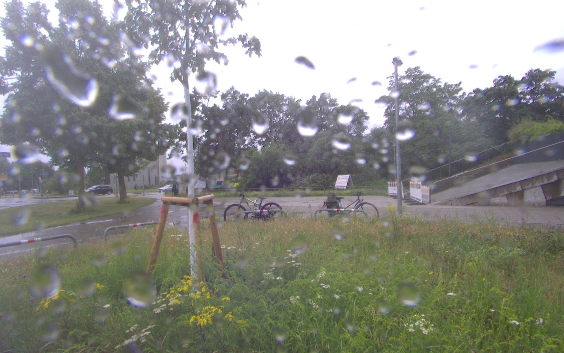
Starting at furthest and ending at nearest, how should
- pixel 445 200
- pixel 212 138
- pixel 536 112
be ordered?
pixel 212 138 > pixel 536 112 > pixel 445 200

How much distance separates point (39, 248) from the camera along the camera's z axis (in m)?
5.89

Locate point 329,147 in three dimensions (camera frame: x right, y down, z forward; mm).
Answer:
(6233, -3596, 42338)

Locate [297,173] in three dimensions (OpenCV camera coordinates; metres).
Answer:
(2.09, -0.34, 43.57)

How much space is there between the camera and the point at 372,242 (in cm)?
620

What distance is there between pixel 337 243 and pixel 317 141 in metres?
41.7

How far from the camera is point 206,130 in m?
50.2

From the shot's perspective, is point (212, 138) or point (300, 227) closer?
point (300, 227)

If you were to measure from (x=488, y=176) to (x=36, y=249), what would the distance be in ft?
53.3

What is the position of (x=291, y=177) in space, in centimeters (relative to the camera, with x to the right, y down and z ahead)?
(120, 17, 4117)

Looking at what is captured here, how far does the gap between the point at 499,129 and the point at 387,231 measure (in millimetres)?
37682

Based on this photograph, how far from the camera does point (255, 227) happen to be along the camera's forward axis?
7562mm

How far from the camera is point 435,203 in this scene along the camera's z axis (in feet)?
51.4

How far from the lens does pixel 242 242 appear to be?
6.01 metres

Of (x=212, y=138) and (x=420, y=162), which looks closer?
(x=420, y=162)

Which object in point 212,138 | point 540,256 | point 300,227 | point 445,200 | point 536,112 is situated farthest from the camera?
point 212,138

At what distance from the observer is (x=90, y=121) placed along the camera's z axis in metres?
15.0

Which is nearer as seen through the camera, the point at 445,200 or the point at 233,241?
the point at 233,241

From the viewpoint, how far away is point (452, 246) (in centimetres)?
474

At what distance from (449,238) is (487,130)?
36.7 metres

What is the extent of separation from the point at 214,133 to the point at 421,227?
43.9m

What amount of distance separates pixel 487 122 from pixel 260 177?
90.2ft

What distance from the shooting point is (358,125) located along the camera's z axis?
45.9 meters
